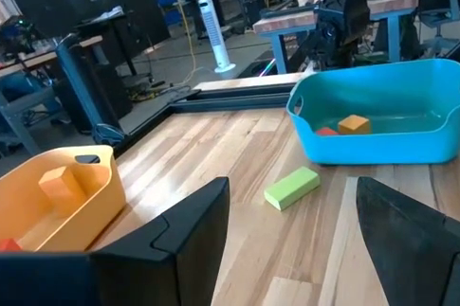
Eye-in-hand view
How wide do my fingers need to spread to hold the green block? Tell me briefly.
The estimated width of the green block is 3.1 cm.
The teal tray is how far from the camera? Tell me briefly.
Relative to the camera, the teal tray sits at a depth of 45.4 cm.
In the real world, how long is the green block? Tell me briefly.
Along its longest axis, the green block measures 6.5 cm.
